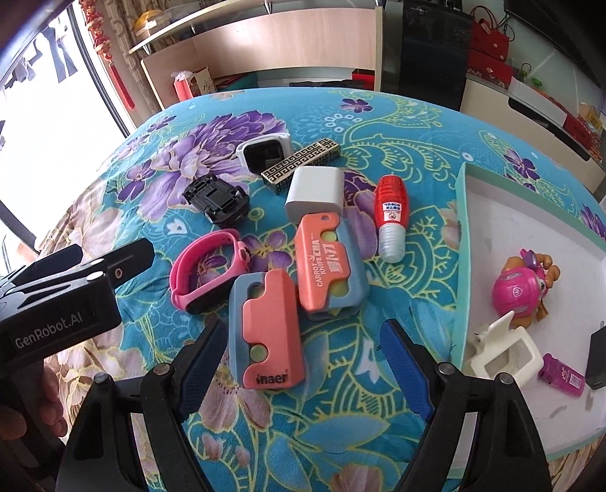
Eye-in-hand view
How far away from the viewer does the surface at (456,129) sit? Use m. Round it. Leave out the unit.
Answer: 0.22
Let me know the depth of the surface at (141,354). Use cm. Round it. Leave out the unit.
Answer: 13
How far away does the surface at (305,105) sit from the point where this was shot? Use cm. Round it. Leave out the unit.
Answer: 27
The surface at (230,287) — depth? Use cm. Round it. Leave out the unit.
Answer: 14
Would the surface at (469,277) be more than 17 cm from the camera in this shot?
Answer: nope
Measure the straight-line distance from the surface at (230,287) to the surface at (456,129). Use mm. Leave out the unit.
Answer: 325
